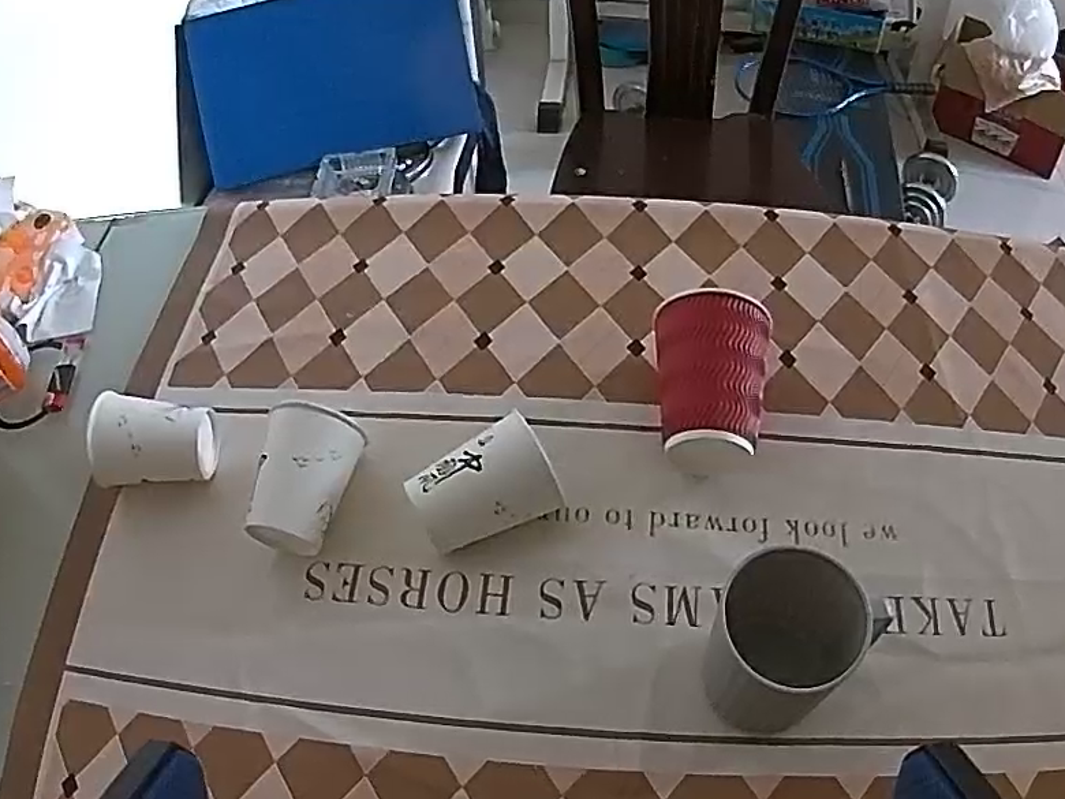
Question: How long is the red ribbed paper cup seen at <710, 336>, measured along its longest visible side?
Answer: 13.1 centimetres

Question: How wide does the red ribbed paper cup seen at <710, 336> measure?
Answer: 7.5 centimetres

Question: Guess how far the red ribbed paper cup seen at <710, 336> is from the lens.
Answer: 56.4 centimetres

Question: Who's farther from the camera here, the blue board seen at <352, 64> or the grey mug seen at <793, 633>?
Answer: The blue board

